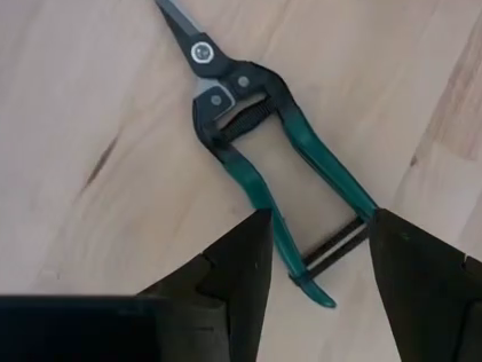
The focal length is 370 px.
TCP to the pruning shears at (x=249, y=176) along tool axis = 73mm
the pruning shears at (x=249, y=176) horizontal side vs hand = left
